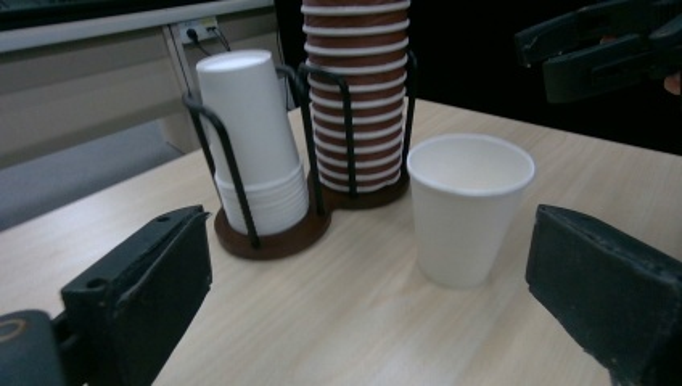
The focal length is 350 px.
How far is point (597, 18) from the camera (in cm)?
23.2
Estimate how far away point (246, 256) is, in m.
0.28
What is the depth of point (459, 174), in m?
0.25
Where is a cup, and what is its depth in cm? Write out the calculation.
Position in the image: (470, 169)
Edge pixels: (422, 271), (485, 135)
Size in pixels = √((485 - 422)² + (271 - 135)²) = 150 px
True size ≈ 10.7 cm
Distance from the camera = focal length × true size / size in pixels = 350 × 10.7 / 150 = 25.0 cm
